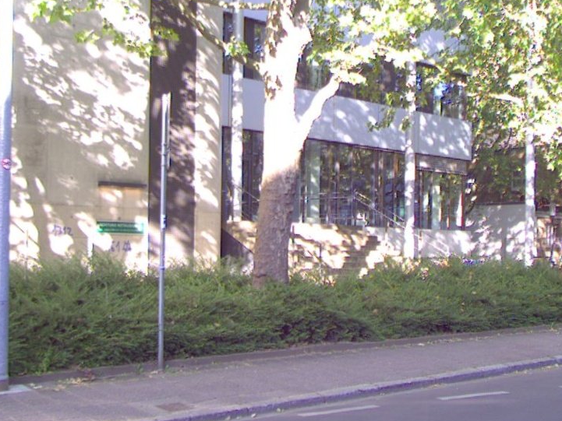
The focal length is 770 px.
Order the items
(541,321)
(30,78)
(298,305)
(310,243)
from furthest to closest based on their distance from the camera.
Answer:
(310,243)
(30,78)
(541,321)
(298,305)

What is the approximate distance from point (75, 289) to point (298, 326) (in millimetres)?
3339

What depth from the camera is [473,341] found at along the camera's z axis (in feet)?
41.5

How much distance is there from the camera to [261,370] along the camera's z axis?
30.5ft

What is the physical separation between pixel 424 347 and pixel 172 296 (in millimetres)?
4010

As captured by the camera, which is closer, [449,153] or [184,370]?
[184,370]

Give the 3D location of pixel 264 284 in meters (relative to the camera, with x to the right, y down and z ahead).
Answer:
(-0.24, 1.06, 11.36)

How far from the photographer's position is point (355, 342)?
1153 cm

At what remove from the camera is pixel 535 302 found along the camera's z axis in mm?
15116

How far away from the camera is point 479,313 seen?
540 inches

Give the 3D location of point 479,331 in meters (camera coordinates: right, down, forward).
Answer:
(3.50, 2.05, 13.59)

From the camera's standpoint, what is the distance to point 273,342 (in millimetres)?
10582

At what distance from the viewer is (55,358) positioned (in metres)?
8.61

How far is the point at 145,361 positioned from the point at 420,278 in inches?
268

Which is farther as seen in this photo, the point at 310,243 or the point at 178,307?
the point at 310,243

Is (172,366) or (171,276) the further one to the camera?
(171,276)

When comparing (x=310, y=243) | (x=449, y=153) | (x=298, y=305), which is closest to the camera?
(x=298, y=305)

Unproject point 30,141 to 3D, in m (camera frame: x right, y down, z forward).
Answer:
(-5.42, -1.43, 16.70)

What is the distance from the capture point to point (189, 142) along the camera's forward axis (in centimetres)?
1932

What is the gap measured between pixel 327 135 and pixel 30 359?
21.5m

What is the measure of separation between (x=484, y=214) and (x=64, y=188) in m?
32.4

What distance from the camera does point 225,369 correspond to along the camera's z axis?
30.4 feet

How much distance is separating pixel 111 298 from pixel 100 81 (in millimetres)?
9077
